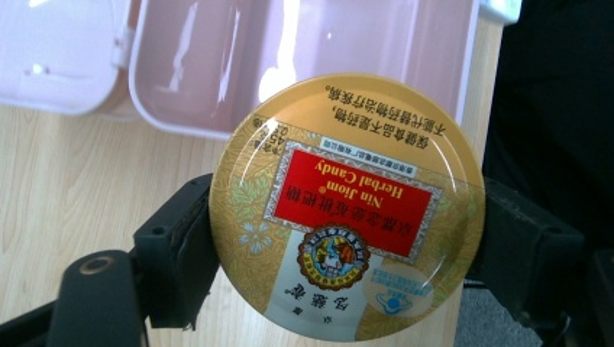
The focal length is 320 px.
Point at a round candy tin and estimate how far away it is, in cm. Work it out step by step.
Location: (346, 200)
Opposite edges: (210, 207), (482, 207)
Size in the image = 482 - 210 = 272 px
Physical size ≈ 6.7 cm
Distance = focal length · physical size / size in the image = 320 · 6.7 / 272 = 7.9 cm
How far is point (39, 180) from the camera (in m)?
0.29
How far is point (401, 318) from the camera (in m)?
0.08
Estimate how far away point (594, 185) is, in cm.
27.4
